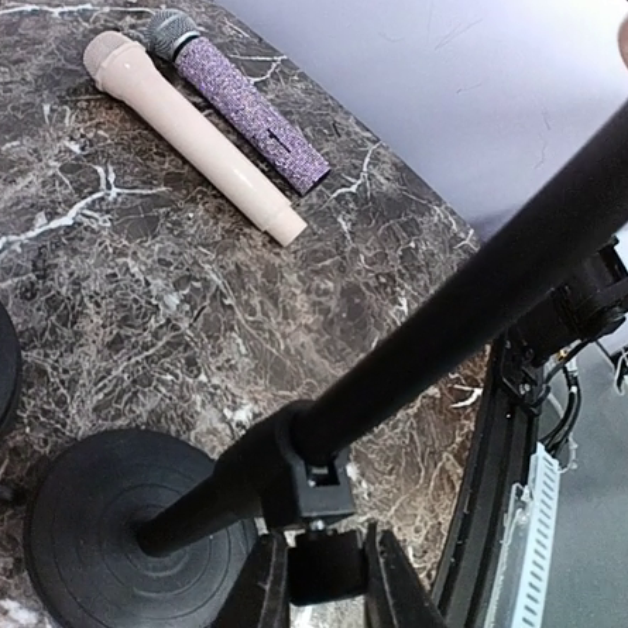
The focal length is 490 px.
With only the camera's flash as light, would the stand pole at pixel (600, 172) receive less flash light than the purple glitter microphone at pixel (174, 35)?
No.
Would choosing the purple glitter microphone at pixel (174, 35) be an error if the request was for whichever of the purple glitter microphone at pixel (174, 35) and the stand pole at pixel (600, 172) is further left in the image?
No.
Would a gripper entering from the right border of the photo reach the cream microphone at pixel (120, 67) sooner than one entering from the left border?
No.
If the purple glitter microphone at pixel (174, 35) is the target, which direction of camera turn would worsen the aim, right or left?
Right.
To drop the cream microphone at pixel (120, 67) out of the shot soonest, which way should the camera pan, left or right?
Right.
